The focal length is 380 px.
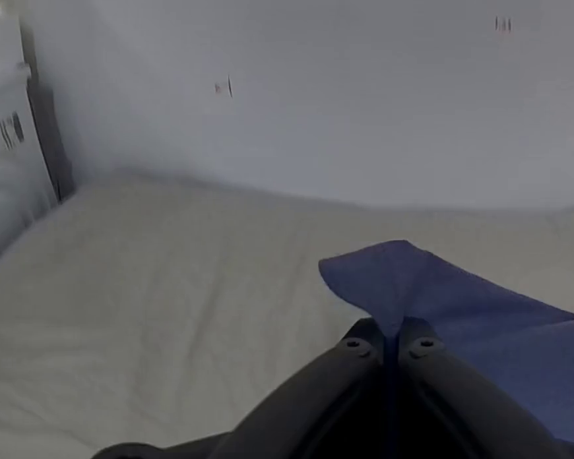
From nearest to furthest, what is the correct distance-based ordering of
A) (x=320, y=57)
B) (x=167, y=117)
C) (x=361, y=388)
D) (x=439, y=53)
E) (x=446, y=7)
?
(x=361, y=388), (x=446, y=7), (x=439, y=53), (x=320, y=57), (x=167, y=117)

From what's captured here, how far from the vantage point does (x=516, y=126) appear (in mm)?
744

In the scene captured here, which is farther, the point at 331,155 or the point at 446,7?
the point at 331,155

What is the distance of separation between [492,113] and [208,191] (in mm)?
749

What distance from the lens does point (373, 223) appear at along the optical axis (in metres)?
0.868

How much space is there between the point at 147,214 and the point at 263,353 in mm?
494

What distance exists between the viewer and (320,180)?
960mm

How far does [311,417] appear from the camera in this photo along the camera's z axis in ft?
0.238

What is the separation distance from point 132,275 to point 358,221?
0.518 metres

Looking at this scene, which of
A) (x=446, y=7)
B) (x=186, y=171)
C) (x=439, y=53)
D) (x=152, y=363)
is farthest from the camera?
(x=186, y=171)

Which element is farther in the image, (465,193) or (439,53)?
(465,193)

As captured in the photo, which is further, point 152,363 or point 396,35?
point 396,35

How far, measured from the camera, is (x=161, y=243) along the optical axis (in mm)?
816

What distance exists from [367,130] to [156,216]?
55.0 centimetres

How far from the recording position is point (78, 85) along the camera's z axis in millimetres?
987

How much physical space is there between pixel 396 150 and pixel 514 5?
0.443 m

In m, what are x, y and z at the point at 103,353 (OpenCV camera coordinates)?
(-0.317, 0.214, 0.585)

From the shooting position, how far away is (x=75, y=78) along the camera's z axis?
97.7cm

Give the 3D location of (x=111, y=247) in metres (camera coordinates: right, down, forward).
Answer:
(-0.394, 0.053, 0.802)

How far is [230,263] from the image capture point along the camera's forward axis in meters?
0.767

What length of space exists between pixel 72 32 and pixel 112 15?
0.555ft

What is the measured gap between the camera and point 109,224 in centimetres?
87.2

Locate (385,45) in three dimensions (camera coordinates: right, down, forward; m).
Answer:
(0.201, -0.397, 0.720)
